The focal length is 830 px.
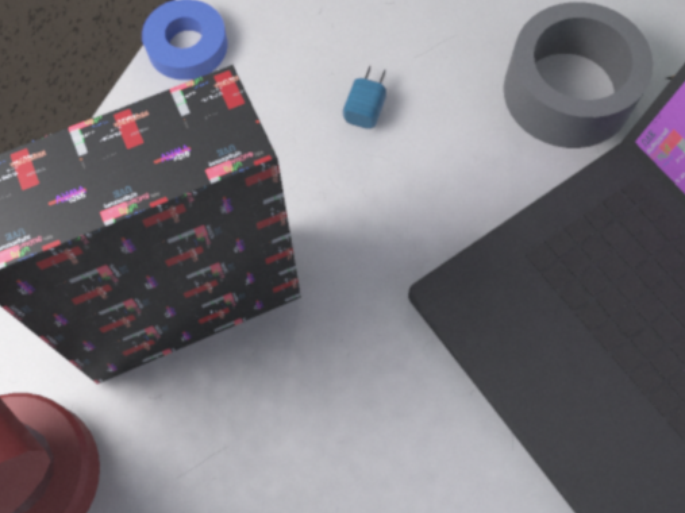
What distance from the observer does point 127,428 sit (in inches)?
23.42

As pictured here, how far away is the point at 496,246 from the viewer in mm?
633

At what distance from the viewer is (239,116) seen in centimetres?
43.5

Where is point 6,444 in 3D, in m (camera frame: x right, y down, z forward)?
(-0.178, 0.099, 0.434)

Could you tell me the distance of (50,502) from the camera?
0.542 metres

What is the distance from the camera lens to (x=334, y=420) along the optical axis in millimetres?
596

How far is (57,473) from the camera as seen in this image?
0.549 m

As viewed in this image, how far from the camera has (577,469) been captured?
1.874 ft

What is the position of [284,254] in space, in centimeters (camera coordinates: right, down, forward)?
(-3.8, -0.1, 54.2)

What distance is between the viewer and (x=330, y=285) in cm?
63.5

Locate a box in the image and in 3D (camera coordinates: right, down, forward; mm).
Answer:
[133, 227], at (-107, -15, 424)

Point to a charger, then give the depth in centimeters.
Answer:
[365,101], 66.4 centimeters
